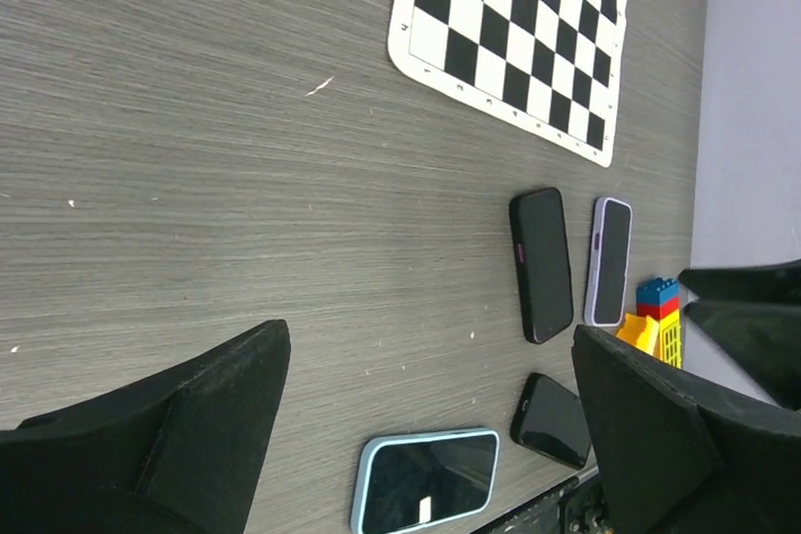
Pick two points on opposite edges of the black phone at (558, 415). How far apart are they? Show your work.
Actual size ~ 7.5 cm
Edge pixels: (541, 454), (570, 390)
Size in the image = sqrt((570 - 541)**2 + (454 - 390)**2) = 70 px
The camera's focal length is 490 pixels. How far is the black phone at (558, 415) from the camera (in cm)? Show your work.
Distance = focal length * actual size / size in the image = 490 * 7.5 / 70 = 52.5 cm
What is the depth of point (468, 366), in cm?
43.9
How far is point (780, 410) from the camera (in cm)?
8.1
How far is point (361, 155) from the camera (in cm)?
34.7
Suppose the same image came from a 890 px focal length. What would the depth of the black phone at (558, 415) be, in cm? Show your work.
Distance = focal length * actual size / size in the image = 890 * 7.5 / 70 = 95.4 cm
